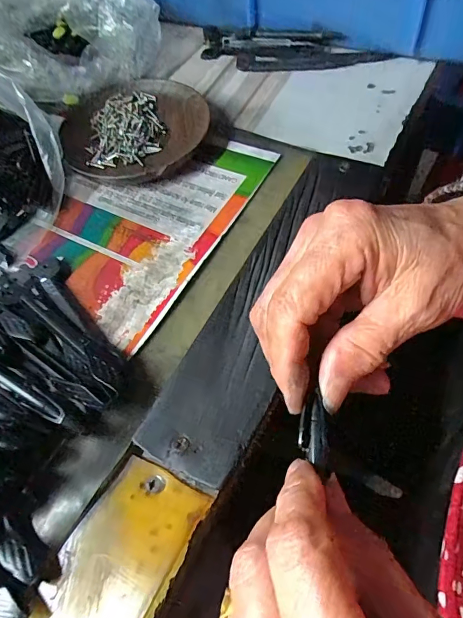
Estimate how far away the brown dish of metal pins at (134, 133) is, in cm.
33.8
